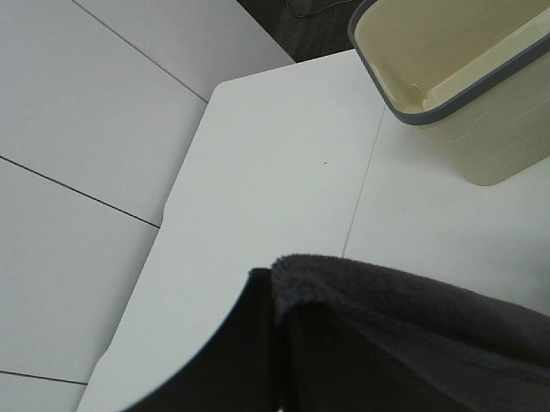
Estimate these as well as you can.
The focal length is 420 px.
In this image, the depth of the spot at x=445, y=269 is roughly 0.59 m.
In this image, the depth of the spot at x=502, y=119 is roughly 0.49 m.
In this image, the depth of the spot at x=88, y=325 is roughly 1.05 m.
In this image, the depth of the spot at x=158, y=374 is roughly 0.89 m.
In this image, the depth of the spot at x=275, y=74 is roughly 1.10 m.
